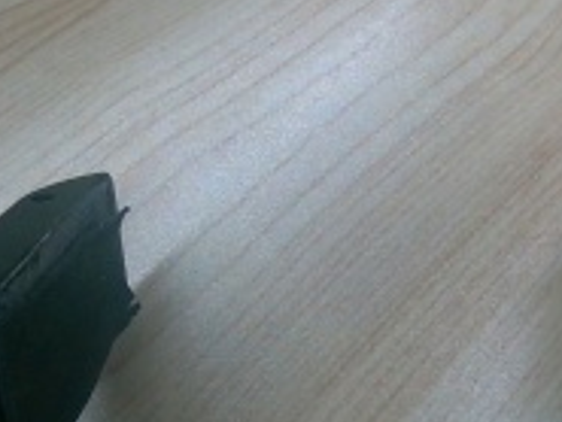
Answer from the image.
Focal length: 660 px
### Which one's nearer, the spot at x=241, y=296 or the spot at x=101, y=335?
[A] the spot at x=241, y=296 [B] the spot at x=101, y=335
B

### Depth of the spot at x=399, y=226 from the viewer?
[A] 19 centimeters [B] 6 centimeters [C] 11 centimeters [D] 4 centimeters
C

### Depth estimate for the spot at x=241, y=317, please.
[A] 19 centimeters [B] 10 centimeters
B

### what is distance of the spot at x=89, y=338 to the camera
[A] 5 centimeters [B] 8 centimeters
B

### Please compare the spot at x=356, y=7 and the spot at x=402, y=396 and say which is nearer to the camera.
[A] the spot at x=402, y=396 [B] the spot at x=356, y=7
A

